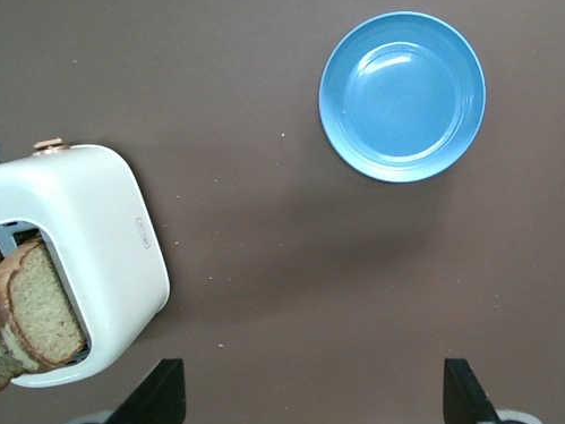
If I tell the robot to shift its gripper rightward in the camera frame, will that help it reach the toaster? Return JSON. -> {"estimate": "no"}
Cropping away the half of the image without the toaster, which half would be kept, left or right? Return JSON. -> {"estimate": "left"}
